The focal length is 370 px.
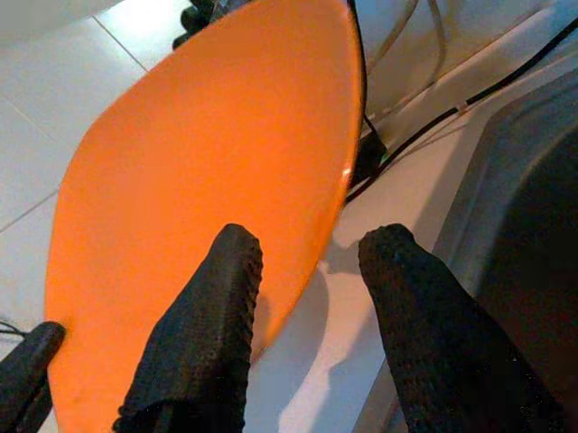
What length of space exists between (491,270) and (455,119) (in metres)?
0.221

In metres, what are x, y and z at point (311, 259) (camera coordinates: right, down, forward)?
(0.008, 0.016, 0.120)

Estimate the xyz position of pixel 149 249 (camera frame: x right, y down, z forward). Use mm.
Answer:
(-79, 22, 206)

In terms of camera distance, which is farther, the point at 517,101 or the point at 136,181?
the point at 517,101

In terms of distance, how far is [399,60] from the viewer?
15.23 inches

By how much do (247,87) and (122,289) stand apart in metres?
0.136

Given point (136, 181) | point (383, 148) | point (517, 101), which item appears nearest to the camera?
point (136, 181)

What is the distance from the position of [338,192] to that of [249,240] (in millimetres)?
41

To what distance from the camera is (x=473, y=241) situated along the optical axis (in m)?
0.209

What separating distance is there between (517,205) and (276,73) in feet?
0.546

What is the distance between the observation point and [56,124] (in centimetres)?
76.3

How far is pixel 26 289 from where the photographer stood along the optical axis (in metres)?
0.661

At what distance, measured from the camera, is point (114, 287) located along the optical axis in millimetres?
208

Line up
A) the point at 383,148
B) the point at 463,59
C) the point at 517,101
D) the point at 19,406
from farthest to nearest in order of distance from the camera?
1. the point at 383,148
2. the point at 463,59
3. the point at 517,101
4. the point at 19,406

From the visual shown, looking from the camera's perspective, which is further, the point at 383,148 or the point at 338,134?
the point at 383,148

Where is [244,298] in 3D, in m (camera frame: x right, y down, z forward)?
(-0.009, 0.018, 0.075)

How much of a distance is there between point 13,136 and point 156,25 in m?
0.430

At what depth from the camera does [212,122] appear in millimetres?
217

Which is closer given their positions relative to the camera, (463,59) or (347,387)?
(347,387)

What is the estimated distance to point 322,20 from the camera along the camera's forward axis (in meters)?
0.164

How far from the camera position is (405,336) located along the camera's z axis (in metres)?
0.073

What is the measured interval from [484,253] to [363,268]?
13.6 centimetres

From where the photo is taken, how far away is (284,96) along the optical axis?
17.7 cm
